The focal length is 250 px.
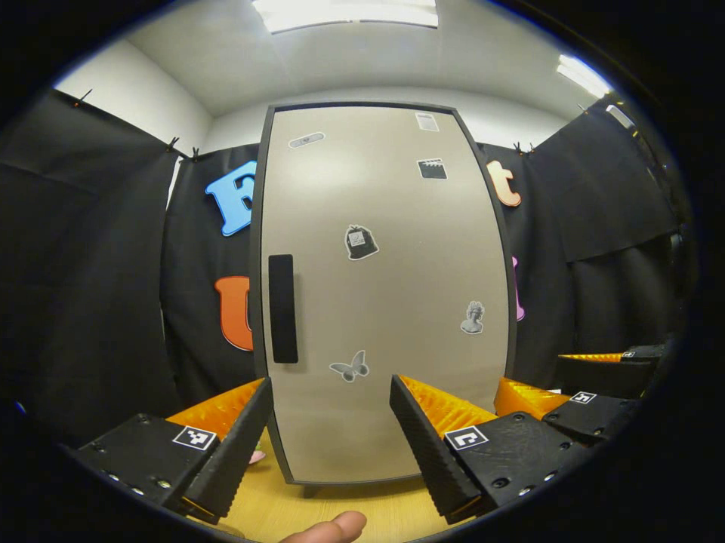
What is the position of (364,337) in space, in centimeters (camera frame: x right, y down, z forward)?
(0.3, 9.1, 28.2)

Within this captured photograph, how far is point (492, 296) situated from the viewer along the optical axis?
11.90 inches

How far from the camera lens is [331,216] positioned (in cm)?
30.2

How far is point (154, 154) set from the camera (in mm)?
597

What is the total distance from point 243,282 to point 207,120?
6.117ft

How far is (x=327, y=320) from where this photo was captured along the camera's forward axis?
0.921 feet

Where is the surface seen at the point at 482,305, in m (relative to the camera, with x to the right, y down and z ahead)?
(0.166, 0.052, 0.299)

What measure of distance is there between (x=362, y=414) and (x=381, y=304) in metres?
0.17

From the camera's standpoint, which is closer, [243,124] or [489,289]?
[489,289]

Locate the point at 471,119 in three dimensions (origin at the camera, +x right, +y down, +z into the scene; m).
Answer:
(0.777, -1.166, 1.207)

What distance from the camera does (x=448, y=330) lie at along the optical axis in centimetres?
29.1

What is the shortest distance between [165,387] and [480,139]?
213.7 cm

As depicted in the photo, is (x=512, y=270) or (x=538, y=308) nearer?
(x=512, y=270)

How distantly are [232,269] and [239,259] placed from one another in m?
0.05

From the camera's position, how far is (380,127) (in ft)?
1.10

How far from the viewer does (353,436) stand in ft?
0.85

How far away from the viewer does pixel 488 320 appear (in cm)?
29.6

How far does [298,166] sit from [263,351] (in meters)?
0.29

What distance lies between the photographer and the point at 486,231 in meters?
0.32

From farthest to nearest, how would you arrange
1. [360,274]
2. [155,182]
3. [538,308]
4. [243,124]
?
[243,124] → [538,308] → [155,182] → [360,274]

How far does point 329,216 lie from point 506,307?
0.938ft

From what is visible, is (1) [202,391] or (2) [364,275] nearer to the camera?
(2) [364,275]

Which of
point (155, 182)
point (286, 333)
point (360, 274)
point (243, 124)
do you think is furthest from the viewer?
point (243, 124)
